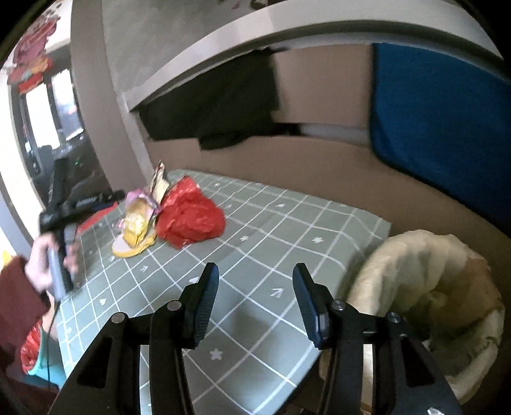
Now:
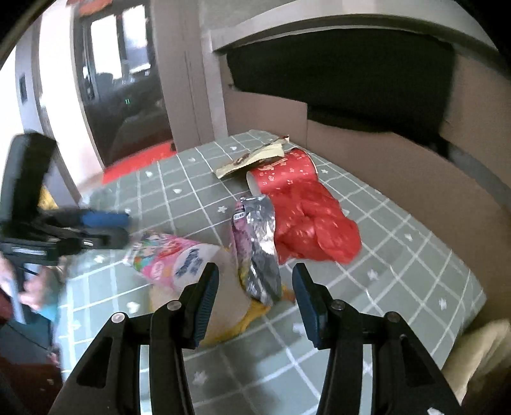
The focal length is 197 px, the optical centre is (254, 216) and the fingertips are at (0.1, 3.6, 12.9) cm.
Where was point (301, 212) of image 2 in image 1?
[178, 212]
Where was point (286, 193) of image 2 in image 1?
[173, 205]
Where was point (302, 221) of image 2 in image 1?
[179, 216]
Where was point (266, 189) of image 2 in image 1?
[164, 208]
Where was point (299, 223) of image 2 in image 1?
[177, 218]
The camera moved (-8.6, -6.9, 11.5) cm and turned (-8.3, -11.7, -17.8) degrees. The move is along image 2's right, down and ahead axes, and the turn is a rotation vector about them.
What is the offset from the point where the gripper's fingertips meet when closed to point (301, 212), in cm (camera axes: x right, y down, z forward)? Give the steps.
Same point in image 1: (178, 212)
Lens distortion: too large to triangulate
Estimated depth ≈ 17.8 cm
Right of the camera = (x - centre x) * depth / focal length = (301 - 254) * 17.8 / 197 = 4.2 cm
Down from the camera = (y - centre y) * depth / focal length = (212 - 216) * 17.8 / 197 = -0.4 cm
From the fingertips = (right, down, depth) - fingertips = (4.2, -0.4, 17.8) - (0.1, 3.6, 12.9) = (4.1, -4.0, 4.9) cm
Between the fingers? no
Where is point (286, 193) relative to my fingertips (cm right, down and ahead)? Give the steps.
Same point in image 1: (173, 205)
Lens distortion: too large to triangulate
Estimated depth ≈ 19.5 cm
Right of the camera = (x - centre x) * depth / focal length = (286 - 254) * 19.5 / 197 = 3.2 cm
Down from the camera = (y - centre y) * depth / focal length = (193 - 216) * 19.5 / 197 = -2.3 cm
From the fingertips = (right, down, depth) - fingertips = (3.2, -2.3, 19.5) - (0.1, 3.6, 12.9) = (3.1, -5.9, 6.6) cm
Between the fingers? no
